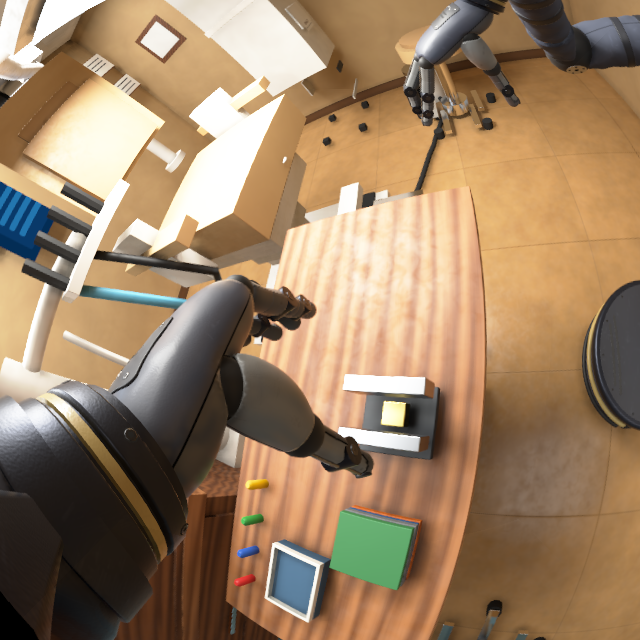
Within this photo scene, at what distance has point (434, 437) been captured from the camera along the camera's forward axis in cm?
42.3

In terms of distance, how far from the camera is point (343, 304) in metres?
0.63

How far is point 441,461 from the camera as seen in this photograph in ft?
1.35

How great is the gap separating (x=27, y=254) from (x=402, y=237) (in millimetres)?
2533

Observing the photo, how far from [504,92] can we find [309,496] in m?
0.72

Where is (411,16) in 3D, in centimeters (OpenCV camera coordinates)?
(73.5, -243.9, 137.4)

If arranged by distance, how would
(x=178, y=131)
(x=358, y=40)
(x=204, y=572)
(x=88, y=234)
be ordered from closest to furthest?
(x=204, y=572)
(x=88, y=234)
(x=358, y=40)
(x=178, y=131)

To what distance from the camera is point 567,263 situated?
3.250 feet

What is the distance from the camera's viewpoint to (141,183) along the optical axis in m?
2.35

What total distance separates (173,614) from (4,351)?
2246 millimetres

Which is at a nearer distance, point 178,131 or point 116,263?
point 116,263

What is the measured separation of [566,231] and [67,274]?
6.586ft

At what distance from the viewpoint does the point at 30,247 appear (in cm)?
141.3

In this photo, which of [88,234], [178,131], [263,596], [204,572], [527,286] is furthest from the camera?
[178,131]

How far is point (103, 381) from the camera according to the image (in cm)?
204.1

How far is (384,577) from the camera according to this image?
336mm

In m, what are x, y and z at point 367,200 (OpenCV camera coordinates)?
(0.288, -0.725, 1.673)

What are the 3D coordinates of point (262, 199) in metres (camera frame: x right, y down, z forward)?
(-0.182, -0.382, 0.869)

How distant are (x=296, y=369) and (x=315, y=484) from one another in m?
0.25

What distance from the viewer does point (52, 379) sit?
62.8 cm

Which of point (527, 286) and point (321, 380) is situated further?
point (527, 286)

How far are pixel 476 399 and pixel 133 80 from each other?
3.80 metres

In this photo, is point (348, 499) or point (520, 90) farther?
point (520, 90)
